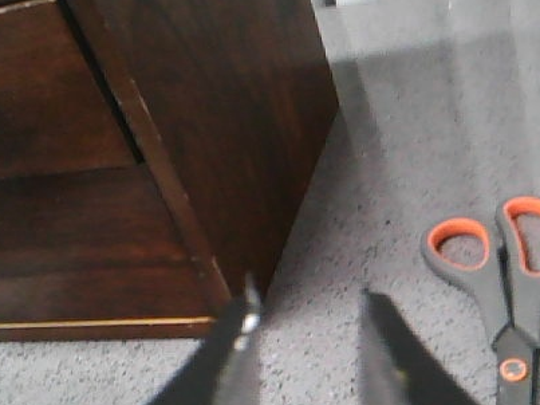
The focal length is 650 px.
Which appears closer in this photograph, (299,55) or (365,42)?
(299,55)

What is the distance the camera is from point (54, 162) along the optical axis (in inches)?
10.83

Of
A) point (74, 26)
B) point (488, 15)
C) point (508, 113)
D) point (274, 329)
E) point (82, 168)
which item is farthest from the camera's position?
point (488, 15)

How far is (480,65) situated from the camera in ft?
1.569

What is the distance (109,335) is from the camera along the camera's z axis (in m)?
0.358

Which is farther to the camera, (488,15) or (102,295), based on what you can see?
(488,15)

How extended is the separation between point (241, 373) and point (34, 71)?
0.191 metres

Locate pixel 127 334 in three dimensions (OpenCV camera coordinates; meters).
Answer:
(-0.074, 0.068, 0.353)

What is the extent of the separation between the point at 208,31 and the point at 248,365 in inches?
9.17

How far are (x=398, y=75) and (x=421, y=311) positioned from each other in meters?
0.255

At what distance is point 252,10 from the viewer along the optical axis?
35.1 cm

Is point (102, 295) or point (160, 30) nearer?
point (160, 30)

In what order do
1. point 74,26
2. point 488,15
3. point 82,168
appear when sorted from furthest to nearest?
point 488,15, point 82,168, point 74,26

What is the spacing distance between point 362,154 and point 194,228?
7.07 inches

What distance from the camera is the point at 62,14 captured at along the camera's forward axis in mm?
225

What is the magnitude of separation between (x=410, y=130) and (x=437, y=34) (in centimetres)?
15.3

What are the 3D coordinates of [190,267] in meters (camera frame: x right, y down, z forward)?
(-0.035, 0.029, 0.299)

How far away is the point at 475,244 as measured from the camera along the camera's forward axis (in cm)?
32.2

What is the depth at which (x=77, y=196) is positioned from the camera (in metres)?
0.292

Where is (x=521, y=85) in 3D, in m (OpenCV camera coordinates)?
(0.172, -0.080, 0.436)

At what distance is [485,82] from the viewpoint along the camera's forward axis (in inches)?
17.94

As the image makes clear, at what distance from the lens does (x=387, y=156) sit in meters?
0.418

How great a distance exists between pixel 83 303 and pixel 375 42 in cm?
35.1
